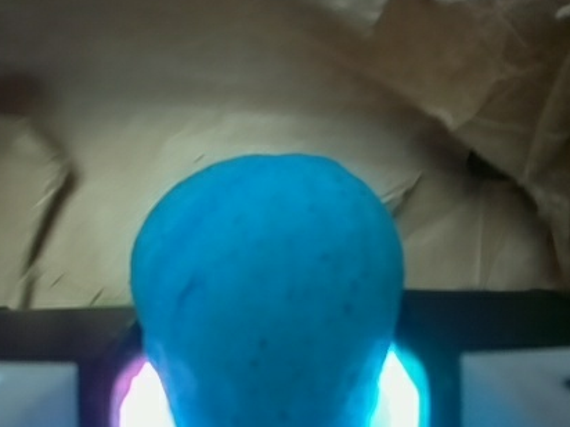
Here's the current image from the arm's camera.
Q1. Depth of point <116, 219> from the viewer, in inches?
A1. 6.3

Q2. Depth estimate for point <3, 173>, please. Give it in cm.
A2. 15.8

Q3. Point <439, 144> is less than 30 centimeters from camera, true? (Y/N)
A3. Y

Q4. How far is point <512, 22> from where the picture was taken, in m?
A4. 0.071

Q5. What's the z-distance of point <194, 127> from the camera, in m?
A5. 0.163

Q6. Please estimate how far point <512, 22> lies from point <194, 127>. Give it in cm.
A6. 11.5

